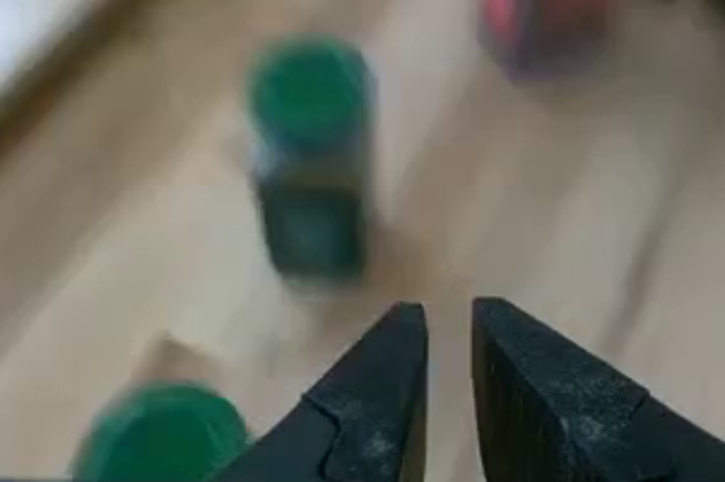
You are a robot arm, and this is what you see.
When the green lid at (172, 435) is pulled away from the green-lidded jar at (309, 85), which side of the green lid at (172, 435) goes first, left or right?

left

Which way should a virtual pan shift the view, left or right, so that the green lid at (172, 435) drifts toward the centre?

left

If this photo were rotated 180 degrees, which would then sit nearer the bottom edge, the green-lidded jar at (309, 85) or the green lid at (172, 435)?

the green-lidded jar

